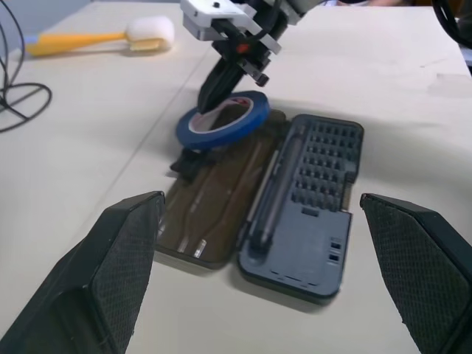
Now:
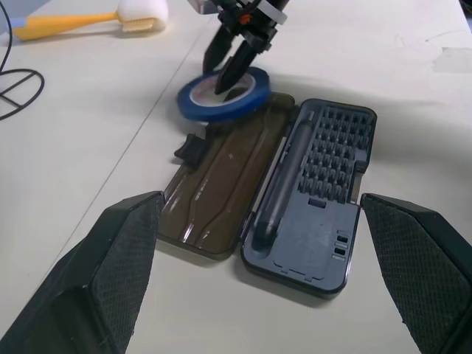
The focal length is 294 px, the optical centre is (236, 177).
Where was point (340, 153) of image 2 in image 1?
[330, 164]
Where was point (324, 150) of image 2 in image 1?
[316, 162]
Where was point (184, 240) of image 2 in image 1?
[180, 250]
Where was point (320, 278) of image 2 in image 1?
[316, 284]
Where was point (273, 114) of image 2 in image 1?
[266, 129]
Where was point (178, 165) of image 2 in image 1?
[174, 178]
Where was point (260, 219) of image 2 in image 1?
[256, 228]
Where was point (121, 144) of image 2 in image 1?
[118, 160]
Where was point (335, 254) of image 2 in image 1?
[330, 261]
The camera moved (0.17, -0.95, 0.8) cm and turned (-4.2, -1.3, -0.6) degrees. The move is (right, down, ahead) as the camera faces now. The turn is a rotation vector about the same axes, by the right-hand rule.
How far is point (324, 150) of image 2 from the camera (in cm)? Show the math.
In image 1: (316, 162)
Lens distortion: small
Without the rotation = (316, 162) rotated by (4.2, 1.3, 0.6) degrees = (324, 141)
Parallax in y = 141 - 150 = -9 px, too small to triangulate
Depth: about 28.0 cm
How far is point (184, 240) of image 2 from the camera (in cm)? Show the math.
In image 1: (180, 250)
Lens distortion: small
Without the rotation = (180, 250) rotated by (4.2, 1.3, 0.6) degrees = (187, 227)
Parallax in y = 227 - 240 = -13 px
Pixels from centre = 227 - 177 = 50 px
Depth = (focal length * move down - pixels from centre * move ahead) / parallax = (294 * (-0.95) - 50 * 0.8) / (-13) = (-279.3 - 40) / (-13) = -319.3 / (-13) = 24.6 cm
